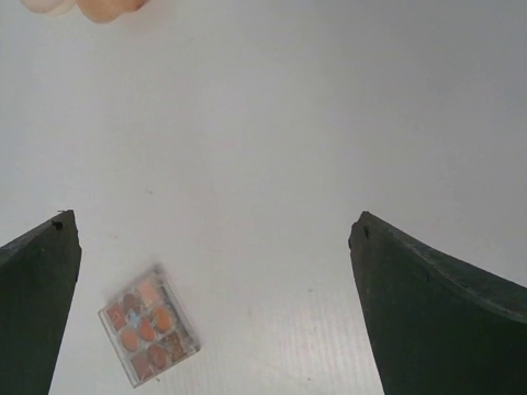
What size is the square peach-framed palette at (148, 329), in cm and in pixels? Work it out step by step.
True size ≈ 6.6 cm
Edge pixels: (127, 288), (168, 369)
Size in the image = √((168 − 127)² + (369 − 288)²) = 91 px
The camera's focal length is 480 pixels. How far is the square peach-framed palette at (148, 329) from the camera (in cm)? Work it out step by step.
Distance from the camera = focal length × true size ÷ size in the image = 480 × 6.6 ÷ 91 = 34.8 cm
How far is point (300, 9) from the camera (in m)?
0.272
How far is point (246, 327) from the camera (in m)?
0.308
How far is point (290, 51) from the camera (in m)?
0.277
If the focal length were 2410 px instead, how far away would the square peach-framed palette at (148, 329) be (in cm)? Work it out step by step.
Distance from the camera = focal length × true size ÷ size in the image = 2410 × 6.6 ÷ 91 = 174.8 cm
